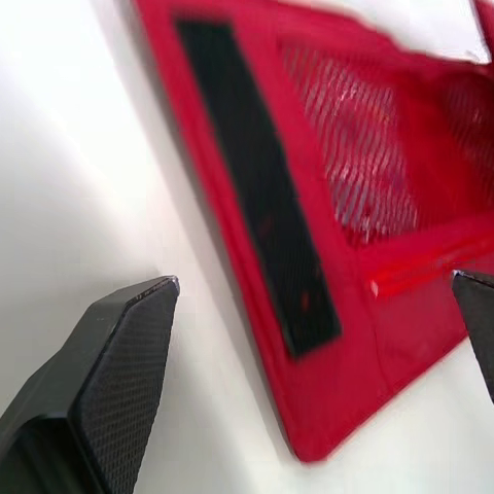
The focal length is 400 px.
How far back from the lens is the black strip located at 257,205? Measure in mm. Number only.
118
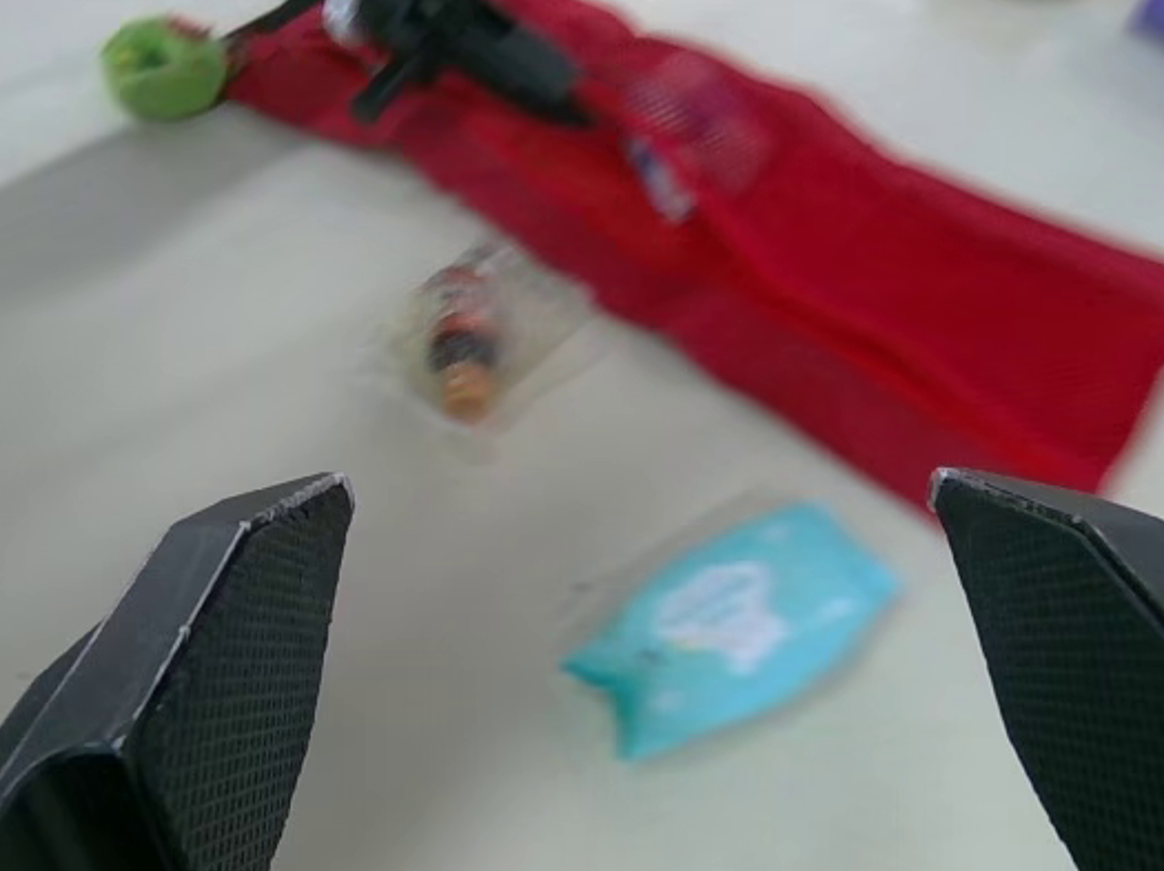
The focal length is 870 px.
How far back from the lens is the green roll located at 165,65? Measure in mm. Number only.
408
